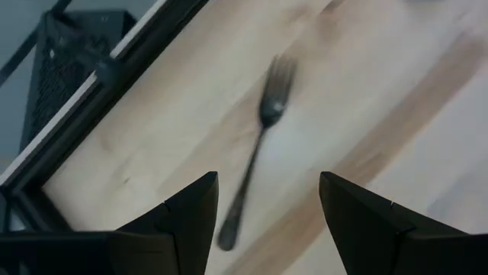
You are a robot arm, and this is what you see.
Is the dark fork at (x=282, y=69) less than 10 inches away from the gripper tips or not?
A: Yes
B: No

A

